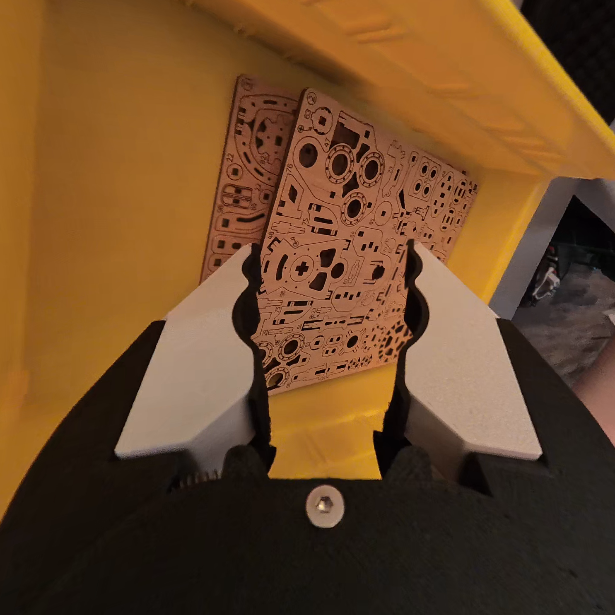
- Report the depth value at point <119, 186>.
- 5.5 inches.
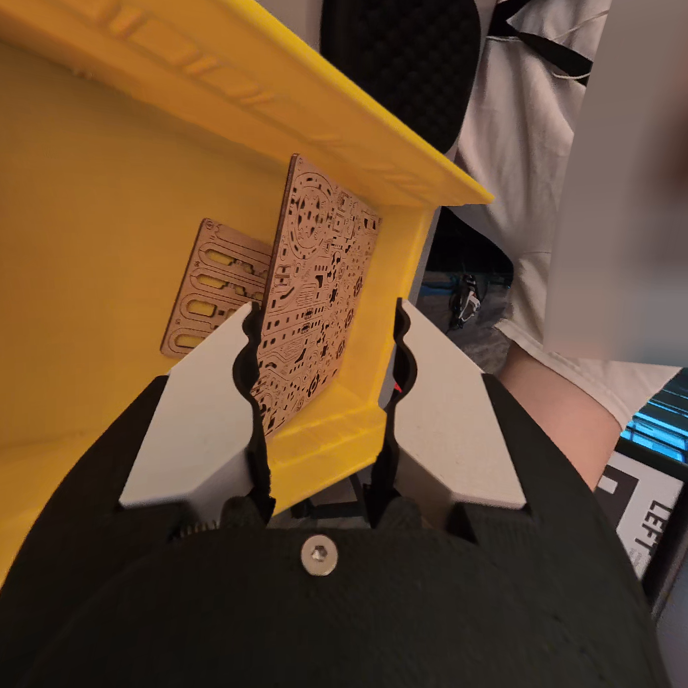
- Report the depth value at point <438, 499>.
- 2.6 inches.
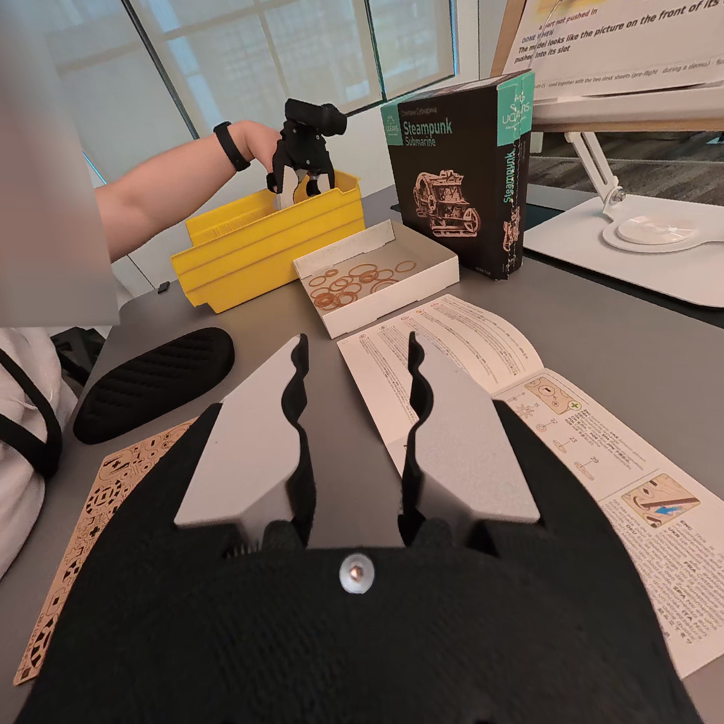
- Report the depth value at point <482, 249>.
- 13.2 inches.
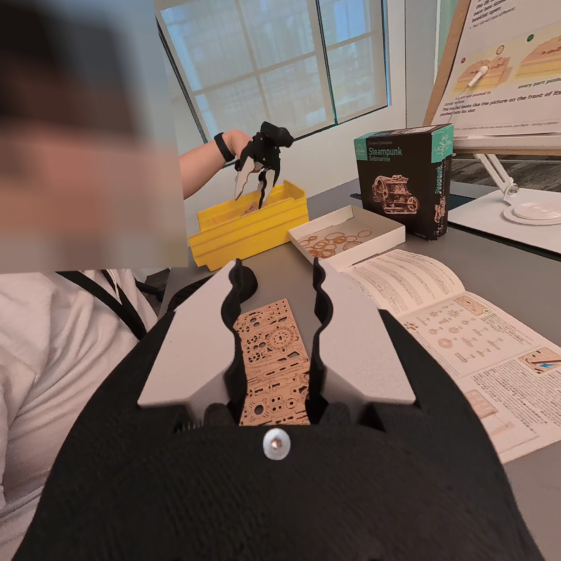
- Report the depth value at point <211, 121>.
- 99.2 inches.
